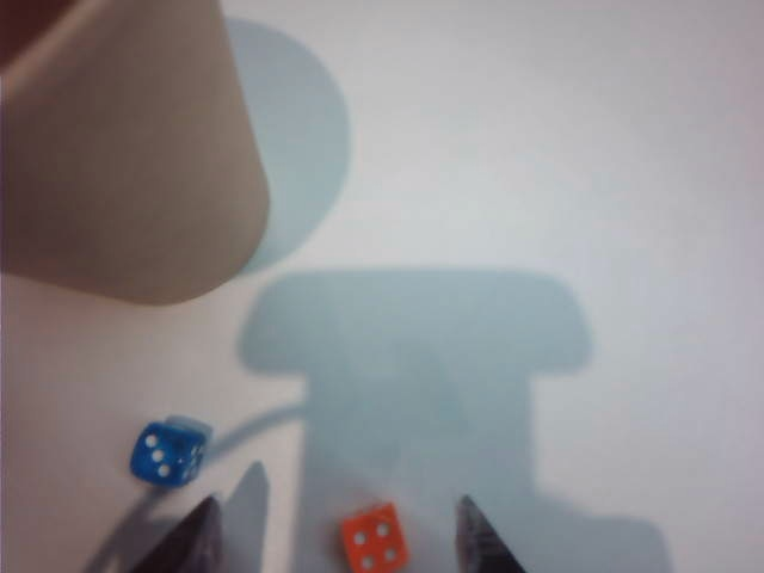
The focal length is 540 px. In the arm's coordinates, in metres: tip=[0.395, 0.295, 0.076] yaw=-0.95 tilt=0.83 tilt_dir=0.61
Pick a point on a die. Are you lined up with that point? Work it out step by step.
Die: at (374, 540)
Spot straight below the gripper: (351, 482)
Error right in the image ≈ 0.006 m
Error up in the image ≈ -0.010 m
Image right, in the arm's axes = (cos(yaw), sin(yaw)) = (cos(-0.95), sin(-0.95)) = (0.582, -0.813)
Image up, in the arm's axes = (-sin(yaw), cos(yaw)) = (0.813, 0.582)
Move = error right * image right + error up * image up = 0.006 * (0.582, -0.813) + (-0.010) * (0.813, 0.582) = (-0.005, -0.011) m
Target = tip + move = (0.395, 0.295) + (-0.005, -0.011) = (0.390, 0.284) m
Distance to move = sqrt((-0.005)^2 + (-0.011)^2) = 0.012 m
Lined up (within 0.02 m)? 0.012 < 0.02, so yes
